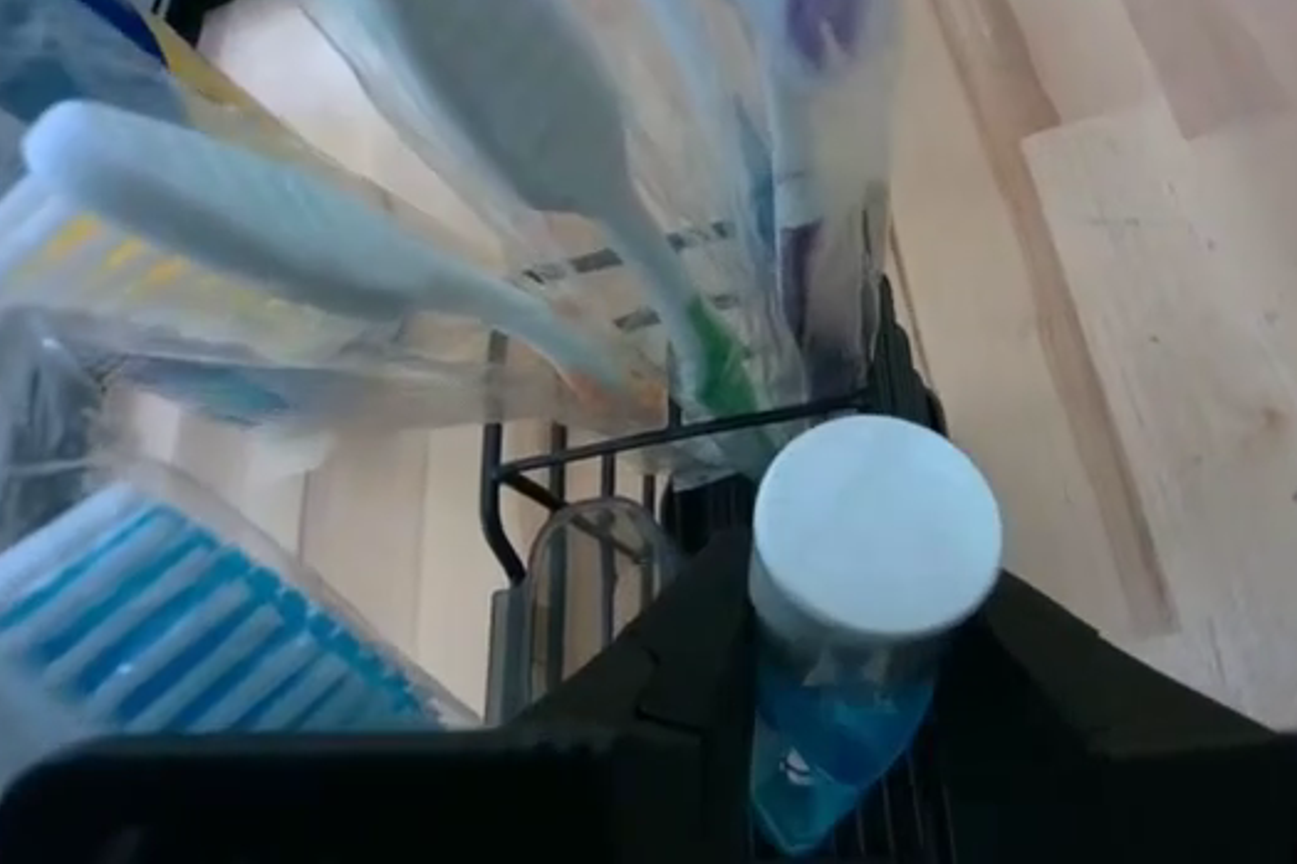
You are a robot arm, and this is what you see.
From this vantage point, how far off is the white cap? 7.4cm
How wide is the white cap, so I know how far to open the claw? 2.3cm
